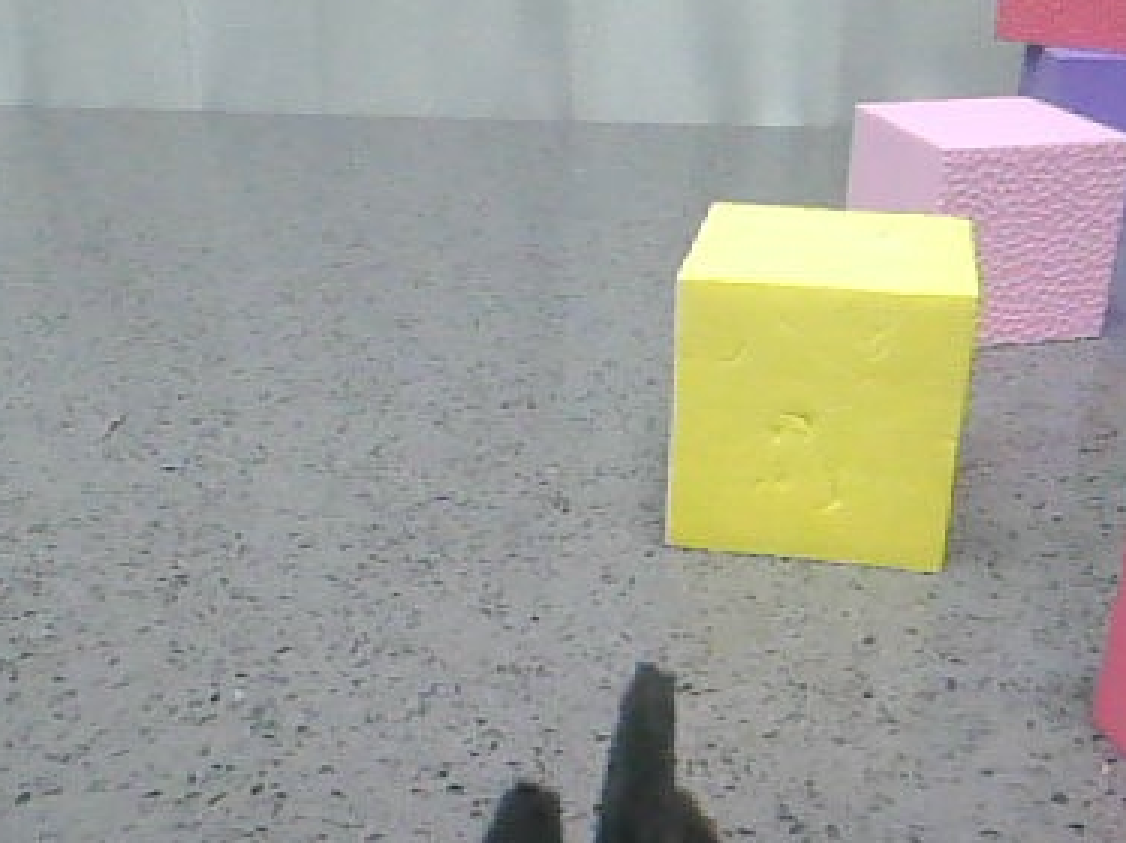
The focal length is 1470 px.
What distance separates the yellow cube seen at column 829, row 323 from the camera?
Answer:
11.7 inches
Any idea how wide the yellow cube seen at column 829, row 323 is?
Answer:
2.3 inches
